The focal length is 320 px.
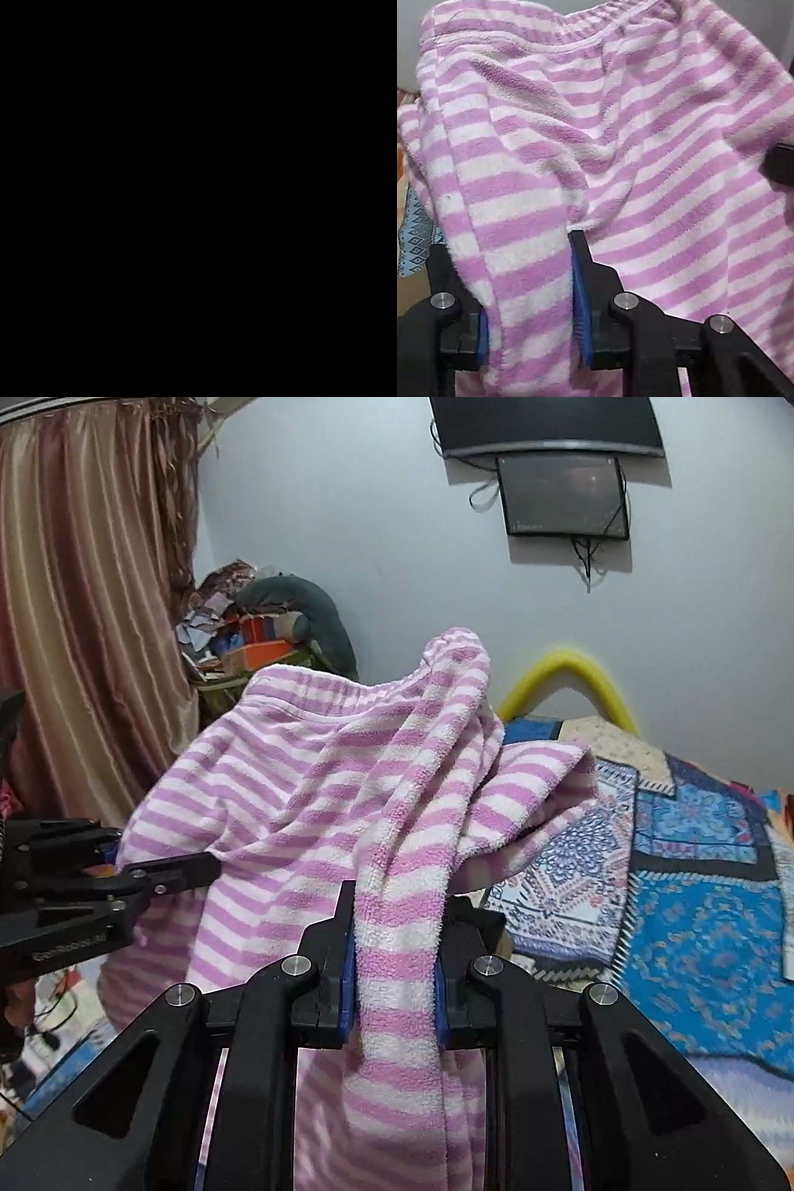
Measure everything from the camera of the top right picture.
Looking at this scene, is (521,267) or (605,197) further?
(605,197)

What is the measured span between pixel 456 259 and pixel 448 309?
0.051 feet

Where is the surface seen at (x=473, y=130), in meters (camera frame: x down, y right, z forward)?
(-0.023, -0.041, 0.098)

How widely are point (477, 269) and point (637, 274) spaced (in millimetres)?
70

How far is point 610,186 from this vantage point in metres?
0.139

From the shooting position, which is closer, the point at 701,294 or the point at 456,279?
the point at 456,279

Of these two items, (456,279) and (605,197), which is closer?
(456,279)

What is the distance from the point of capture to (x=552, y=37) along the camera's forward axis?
15.3 cm

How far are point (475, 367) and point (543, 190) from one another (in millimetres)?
62

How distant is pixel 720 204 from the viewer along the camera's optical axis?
0.136 meters

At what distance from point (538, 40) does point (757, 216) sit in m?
0.143

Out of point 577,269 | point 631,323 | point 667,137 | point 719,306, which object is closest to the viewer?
point 631,323

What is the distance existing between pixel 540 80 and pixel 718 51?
0.099m

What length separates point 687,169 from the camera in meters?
0.142

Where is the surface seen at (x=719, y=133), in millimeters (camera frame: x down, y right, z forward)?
(-30, 61, 144)

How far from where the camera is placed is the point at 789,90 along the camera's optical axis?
13.0 centimetres

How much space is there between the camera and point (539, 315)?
90mm

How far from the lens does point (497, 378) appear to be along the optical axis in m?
0.079

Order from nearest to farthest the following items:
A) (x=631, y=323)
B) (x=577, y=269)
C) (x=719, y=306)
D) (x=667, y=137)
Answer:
1. (x=631, y=323)
2. (x=577, y=269)
3. (x=719, y=306)
4. (x=667, y=137)

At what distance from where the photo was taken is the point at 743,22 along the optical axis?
1.605 metres

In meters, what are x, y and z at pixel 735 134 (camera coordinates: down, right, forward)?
(-0.029, 0.070, 0.142)

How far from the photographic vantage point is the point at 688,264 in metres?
0.131

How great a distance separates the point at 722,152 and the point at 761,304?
7.6cm
